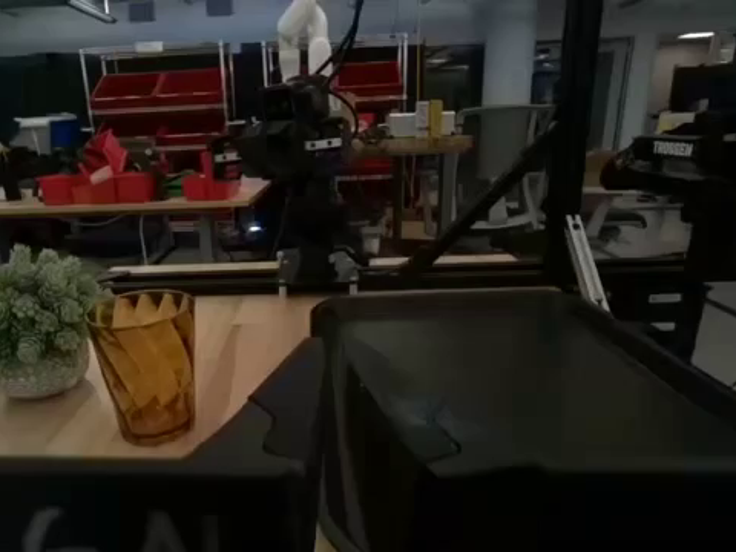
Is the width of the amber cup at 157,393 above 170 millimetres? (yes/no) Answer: no
